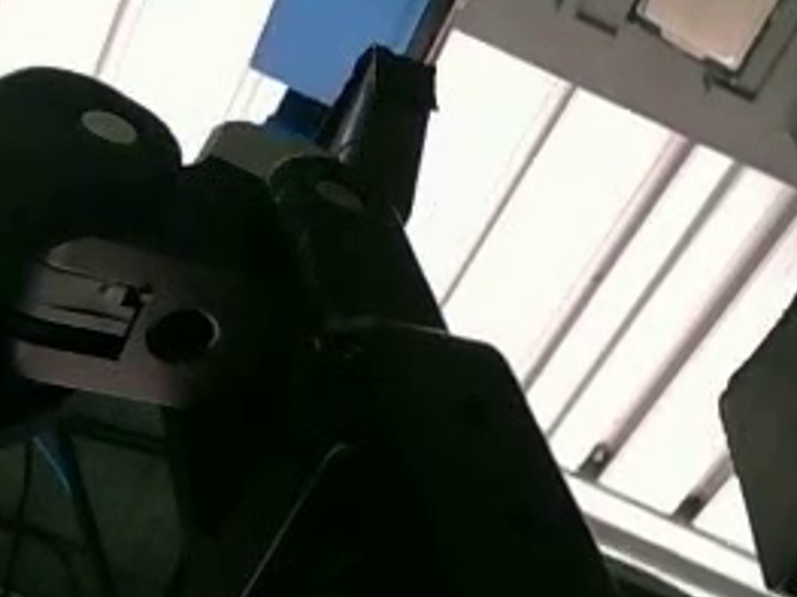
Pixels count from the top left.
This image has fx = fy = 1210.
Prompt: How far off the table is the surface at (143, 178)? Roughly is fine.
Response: 248mm

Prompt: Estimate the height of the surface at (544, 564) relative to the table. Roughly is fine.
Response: 279mm

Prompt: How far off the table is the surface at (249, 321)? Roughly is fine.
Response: 252mm

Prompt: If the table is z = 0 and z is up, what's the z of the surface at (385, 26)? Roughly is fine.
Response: 160mm

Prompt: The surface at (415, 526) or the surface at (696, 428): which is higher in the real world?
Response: the surface at (415, 526)

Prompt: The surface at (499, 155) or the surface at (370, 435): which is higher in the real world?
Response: the surface at (370, 435)

